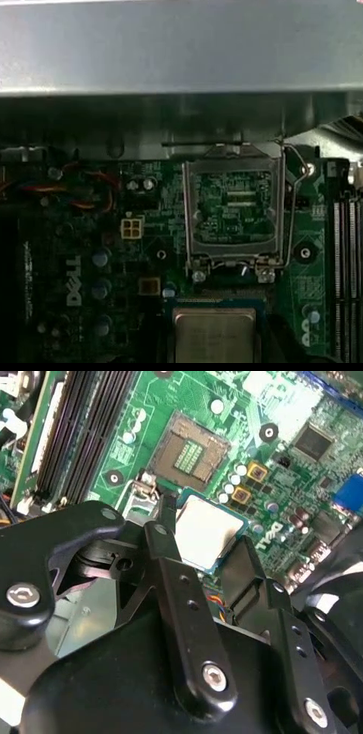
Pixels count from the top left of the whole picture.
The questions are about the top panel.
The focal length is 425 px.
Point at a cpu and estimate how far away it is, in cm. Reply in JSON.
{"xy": [214, 352], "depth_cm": 15.0}
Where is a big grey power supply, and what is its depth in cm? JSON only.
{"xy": [138, 20], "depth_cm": 8.2}
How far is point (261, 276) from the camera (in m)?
0.221
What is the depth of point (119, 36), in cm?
8.2
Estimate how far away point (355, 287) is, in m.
0.220
